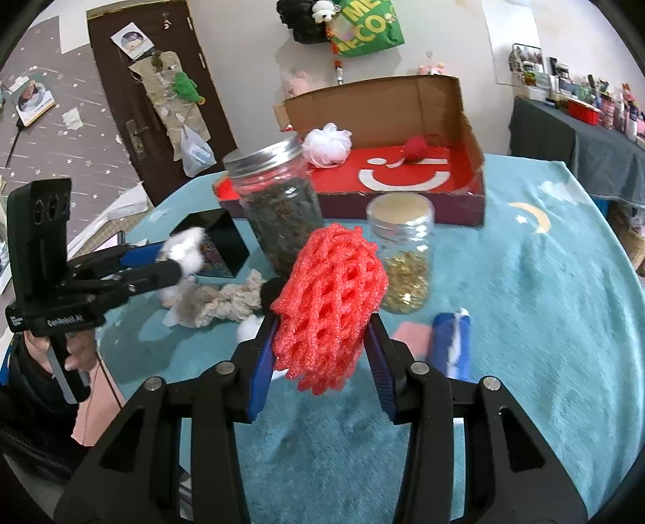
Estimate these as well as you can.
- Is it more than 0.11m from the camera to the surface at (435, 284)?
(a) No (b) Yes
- b
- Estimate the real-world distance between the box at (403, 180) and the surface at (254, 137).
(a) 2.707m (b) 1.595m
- b
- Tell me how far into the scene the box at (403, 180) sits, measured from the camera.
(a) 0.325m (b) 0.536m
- a
